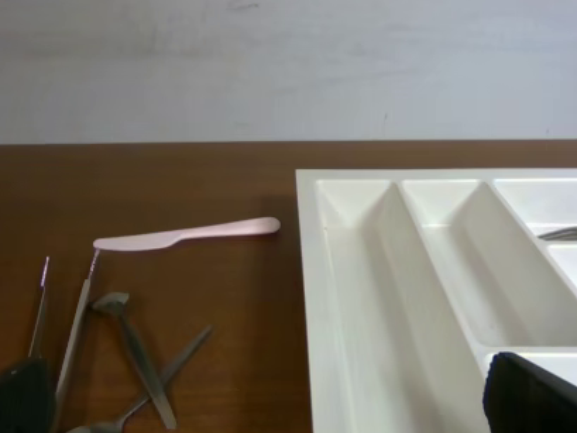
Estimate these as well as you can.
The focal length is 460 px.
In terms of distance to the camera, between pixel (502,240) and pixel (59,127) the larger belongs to pixel (59,127).
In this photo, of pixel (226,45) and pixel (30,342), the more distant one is pixel (226,45).
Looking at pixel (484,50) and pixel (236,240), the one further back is pixel (484,50).
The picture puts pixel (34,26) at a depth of 0.554m.
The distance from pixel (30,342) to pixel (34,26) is 0.422m.
